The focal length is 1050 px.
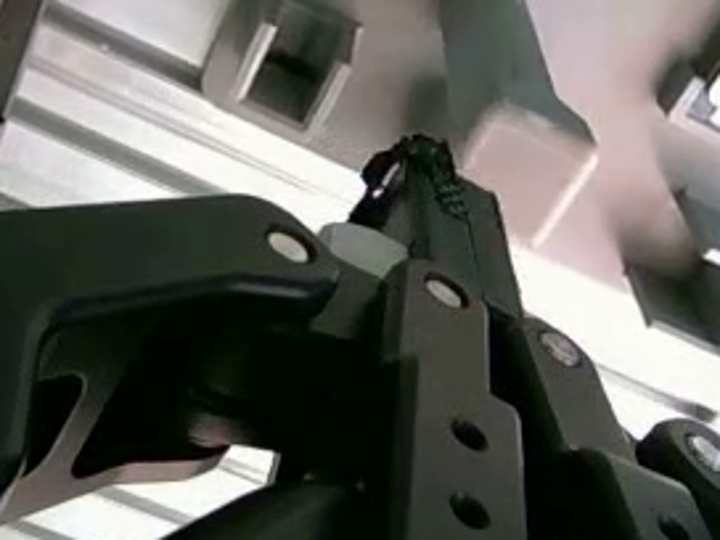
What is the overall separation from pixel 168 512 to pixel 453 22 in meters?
0.27

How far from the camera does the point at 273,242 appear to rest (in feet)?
0.39

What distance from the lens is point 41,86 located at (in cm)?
37.1

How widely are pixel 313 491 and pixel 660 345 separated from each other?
35.3 centimetres

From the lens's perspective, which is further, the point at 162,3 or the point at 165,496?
the point at 165,496

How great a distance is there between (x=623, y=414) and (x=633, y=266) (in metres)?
0.08

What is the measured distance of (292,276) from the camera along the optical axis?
11.2 centimetres

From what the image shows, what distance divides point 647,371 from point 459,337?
0.33 m

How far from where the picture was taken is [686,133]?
1.203 ft

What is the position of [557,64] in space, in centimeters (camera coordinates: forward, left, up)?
(35.5, -6.7, 6.9)

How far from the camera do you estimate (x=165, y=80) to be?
14.52 inches

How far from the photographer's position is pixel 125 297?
0.10 metres

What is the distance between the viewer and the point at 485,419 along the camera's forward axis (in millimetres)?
100

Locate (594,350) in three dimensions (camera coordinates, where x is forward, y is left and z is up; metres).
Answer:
(0.422, -0.094, -0.033)

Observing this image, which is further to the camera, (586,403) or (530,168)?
(530,168)

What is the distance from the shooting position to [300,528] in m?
0.09

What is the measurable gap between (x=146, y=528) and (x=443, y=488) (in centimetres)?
41.9

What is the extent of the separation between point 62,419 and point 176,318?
0.01 metres

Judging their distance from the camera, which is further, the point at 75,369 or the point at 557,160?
the point at 557,160

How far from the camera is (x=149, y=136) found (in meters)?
0.38

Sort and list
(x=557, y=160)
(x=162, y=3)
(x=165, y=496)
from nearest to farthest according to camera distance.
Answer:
(x=557, y=160) < (x=162, y=3) < (x=165, y=496)

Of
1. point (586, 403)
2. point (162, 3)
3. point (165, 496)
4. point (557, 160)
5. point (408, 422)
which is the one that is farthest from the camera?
point (165, 496)

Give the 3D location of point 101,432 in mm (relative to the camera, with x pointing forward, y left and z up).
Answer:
(110, 27, -17)
